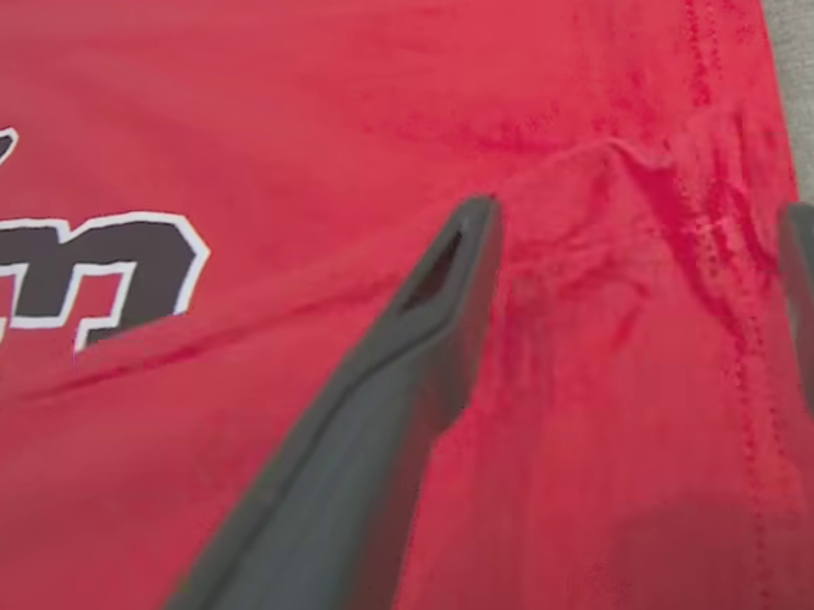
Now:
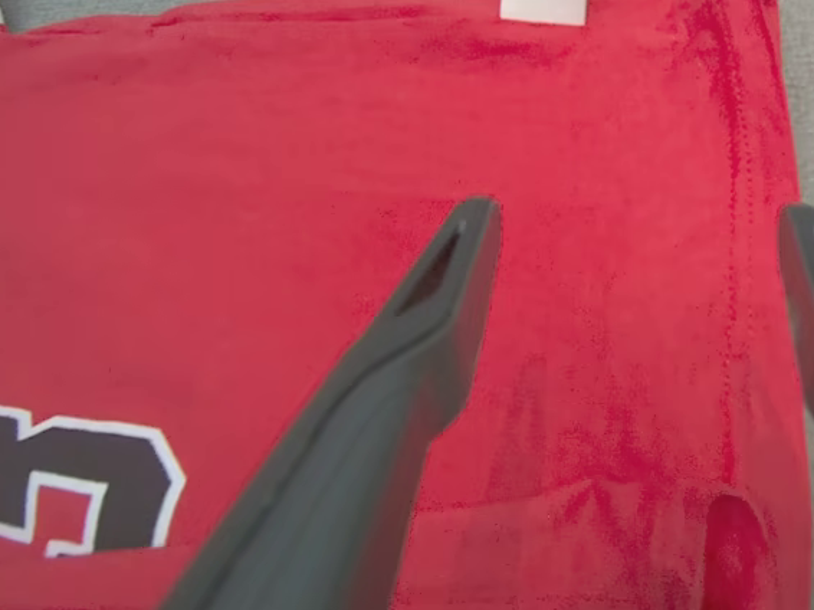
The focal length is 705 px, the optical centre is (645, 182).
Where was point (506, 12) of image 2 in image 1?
moved
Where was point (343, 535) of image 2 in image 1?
on the gripper
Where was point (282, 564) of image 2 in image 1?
on the gripper
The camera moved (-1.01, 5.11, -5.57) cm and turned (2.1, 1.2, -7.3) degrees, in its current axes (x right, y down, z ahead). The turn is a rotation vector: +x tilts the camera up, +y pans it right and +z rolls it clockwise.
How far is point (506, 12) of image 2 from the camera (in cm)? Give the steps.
Same point in image 1: it moved, so can't triangulate
Estimated depth ≈ 21.0 cm
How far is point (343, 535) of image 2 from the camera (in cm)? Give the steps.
Same point in image 1: it moves with the camera, so can't triangulate
Estimated depth ≈ 6.1 cm
